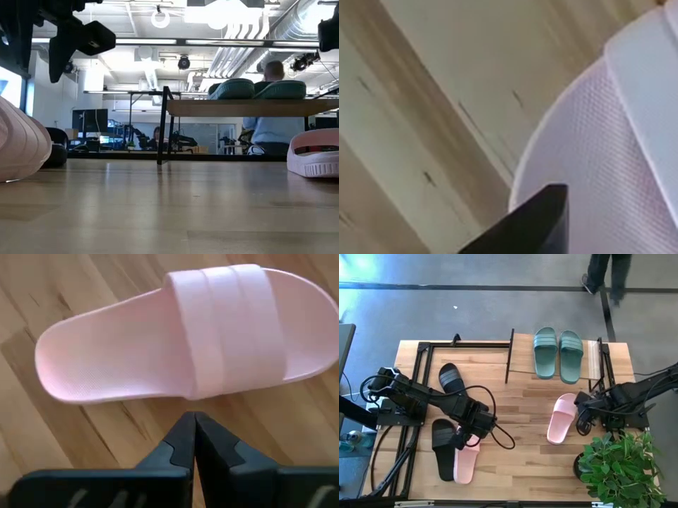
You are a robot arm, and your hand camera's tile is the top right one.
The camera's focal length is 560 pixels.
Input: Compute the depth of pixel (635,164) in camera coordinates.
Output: 171 mm
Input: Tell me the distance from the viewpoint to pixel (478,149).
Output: 232 mm
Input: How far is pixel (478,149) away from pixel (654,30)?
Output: 96 mm
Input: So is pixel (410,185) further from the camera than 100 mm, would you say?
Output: yep
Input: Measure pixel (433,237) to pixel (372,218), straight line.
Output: 26 mm
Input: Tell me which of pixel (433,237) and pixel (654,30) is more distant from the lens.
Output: pixel (433,237)
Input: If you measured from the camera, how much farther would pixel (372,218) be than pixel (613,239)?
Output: 77 mm
